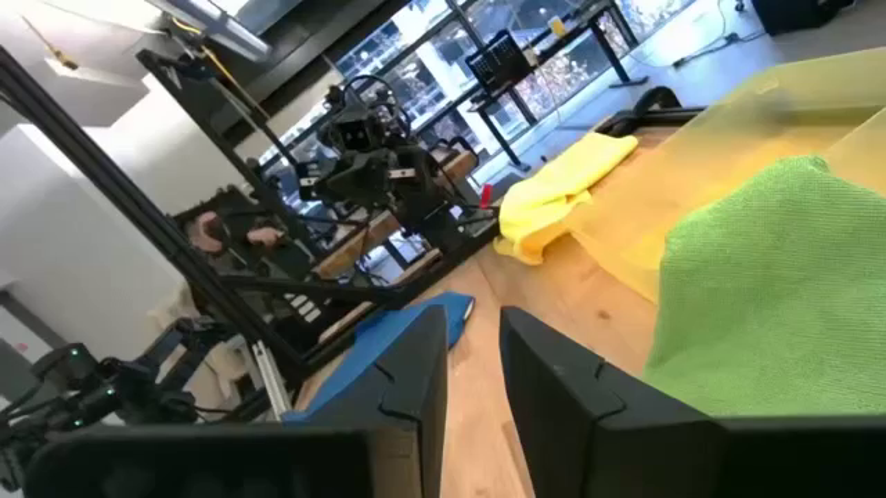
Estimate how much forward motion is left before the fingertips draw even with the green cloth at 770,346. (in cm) The green cloth at 770,346: 13.9 cm.
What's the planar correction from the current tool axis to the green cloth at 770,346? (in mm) It's 190 mm right and 96 mm down in the gripper's frame.
